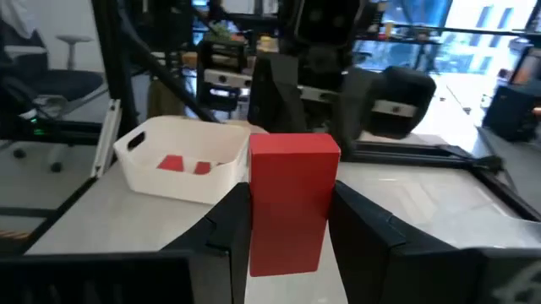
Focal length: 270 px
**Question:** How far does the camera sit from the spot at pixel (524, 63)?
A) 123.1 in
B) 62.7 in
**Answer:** A)

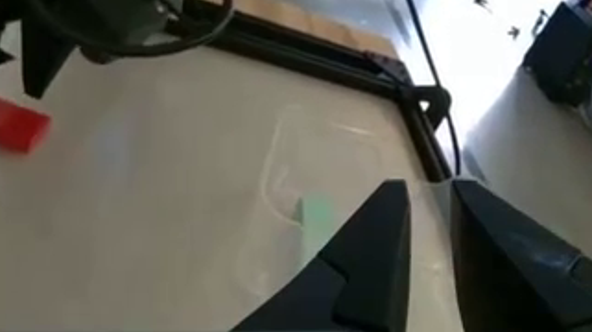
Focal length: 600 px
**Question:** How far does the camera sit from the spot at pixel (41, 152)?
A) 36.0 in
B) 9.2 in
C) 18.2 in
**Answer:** C)

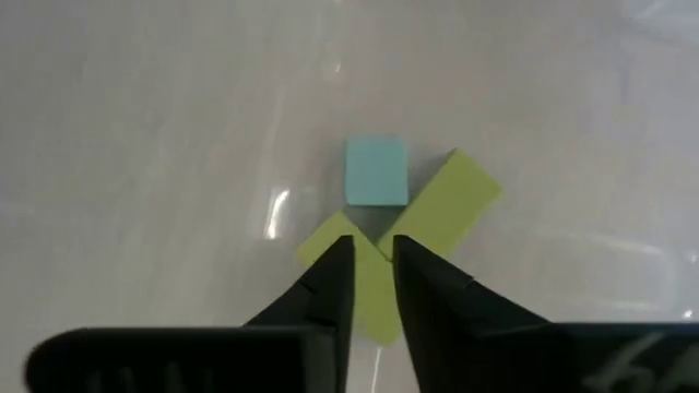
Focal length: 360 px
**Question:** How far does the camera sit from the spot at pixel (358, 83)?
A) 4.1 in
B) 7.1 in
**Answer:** B)

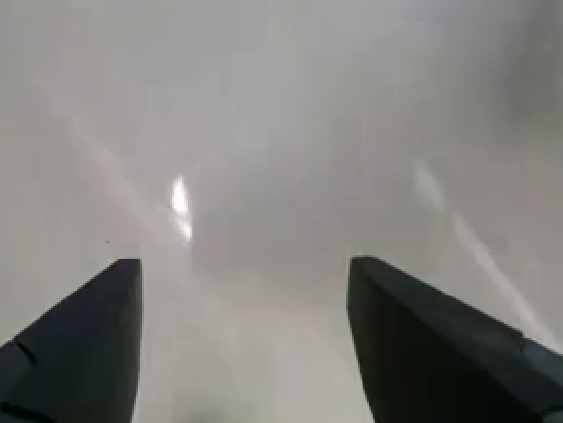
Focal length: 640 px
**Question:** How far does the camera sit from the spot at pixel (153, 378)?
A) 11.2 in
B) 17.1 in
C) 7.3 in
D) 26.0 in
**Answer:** A)

